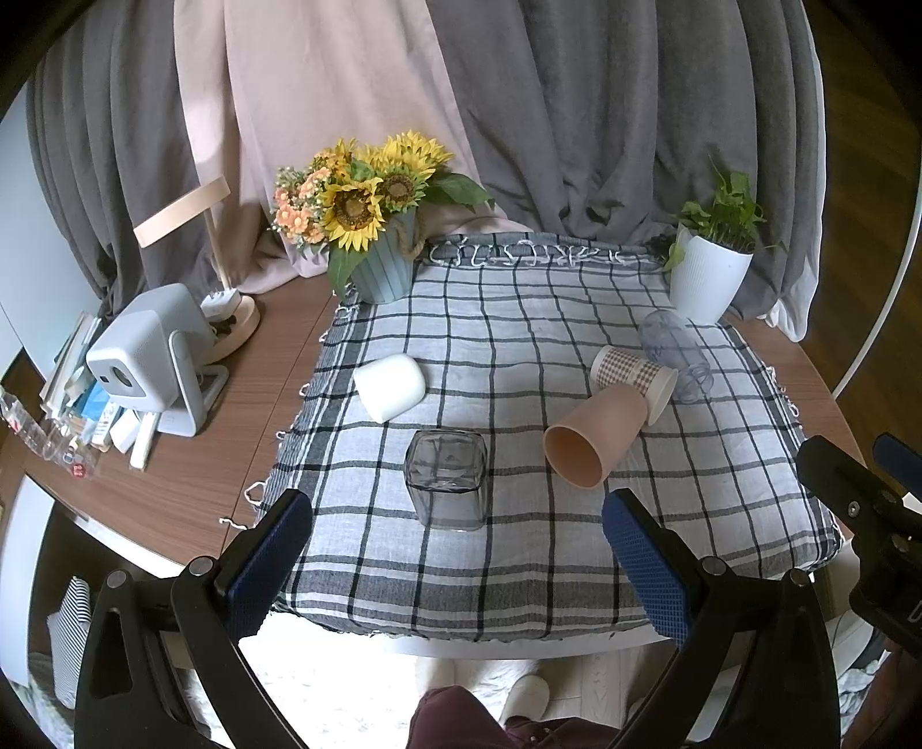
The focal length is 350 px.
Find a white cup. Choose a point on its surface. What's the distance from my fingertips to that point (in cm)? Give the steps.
Where the fingertips would meet: at (456, 483), depth ~ 13.1 cm
White cup: at (392, 383), depth ~ 38.5 cm
Ahead = object depth - fingertip depth = 38.5 - 13.1 = 25.4 cm
Right of the fingertips ~ -7.1 cm
Down from the fingertips ~ -4.3 cm
Distance = sqrt(ahead**2 + right**2 + down**2) = sqrt(25.4**2 + (-7.1)**2 + (-4.3)**2) = 26.7 cm
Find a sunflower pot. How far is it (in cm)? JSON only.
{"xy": [382, 279], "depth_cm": 54.3}
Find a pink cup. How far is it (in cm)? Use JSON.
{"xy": [590, 441], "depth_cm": 29.2}
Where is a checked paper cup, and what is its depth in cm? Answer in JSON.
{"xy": [612, 365], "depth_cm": 38.5}
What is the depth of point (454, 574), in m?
0.290
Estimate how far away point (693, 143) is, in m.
0.401
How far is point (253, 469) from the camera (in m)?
0.379
